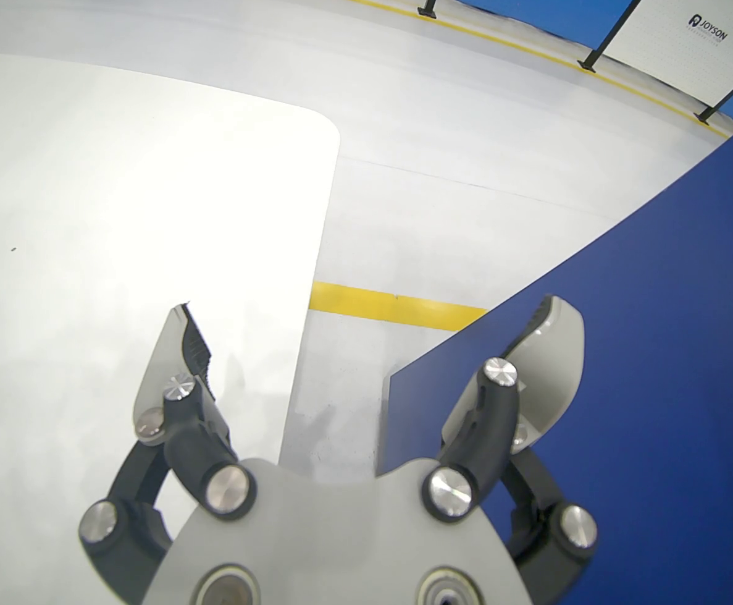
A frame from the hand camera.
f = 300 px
Operator: What is the direct line distance between the spot at 183,301 and the blue panel at 585,251, in inches? Digits only.
Robot: 13.1
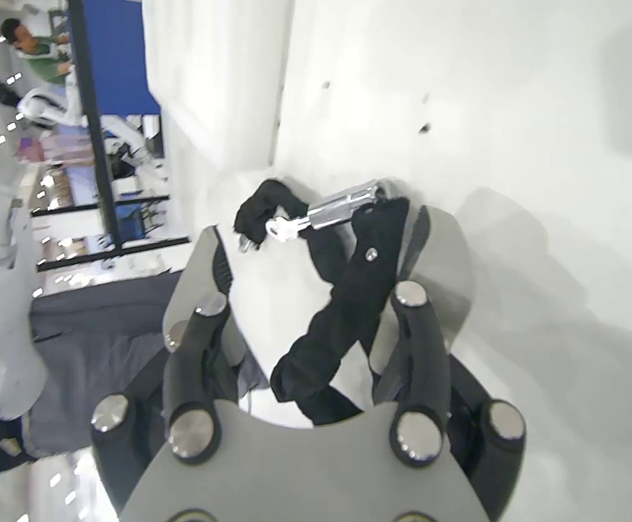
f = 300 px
Operator: What is the direct line distance between the spot at 298,471 and the spot at 539,85, in inches? Digits only.
Robot: 5.0
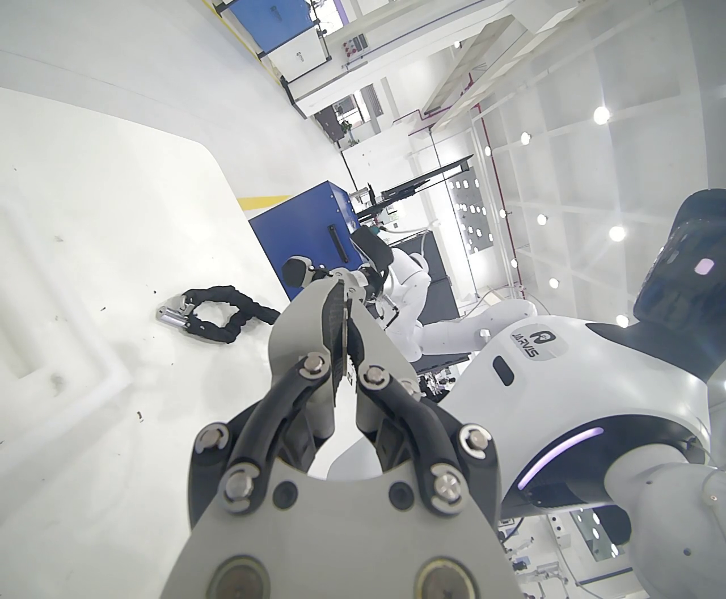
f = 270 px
Operator: What is the direct line distance between the spot at 591,47 and the lock at 214,316, in inches? Digits only.
Robot: 226.3
